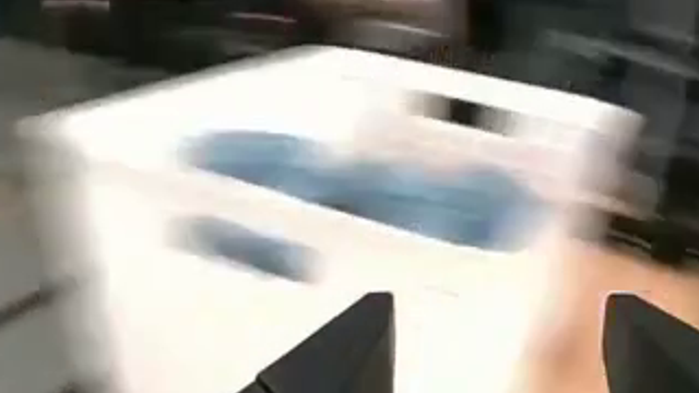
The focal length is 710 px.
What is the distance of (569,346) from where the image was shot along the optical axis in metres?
0.56

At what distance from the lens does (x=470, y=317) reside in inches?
12.19

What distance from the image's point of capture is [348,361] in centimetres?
8.0

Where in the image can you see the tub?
(143, 217)

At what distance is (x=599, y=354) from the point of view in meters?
0.55

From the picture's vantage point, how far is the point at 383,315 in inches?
3.77

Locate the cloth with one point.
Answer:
(383, 195)

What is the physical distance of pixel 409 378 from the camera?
33.2 cm

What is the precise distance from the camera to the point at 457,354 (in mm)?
320
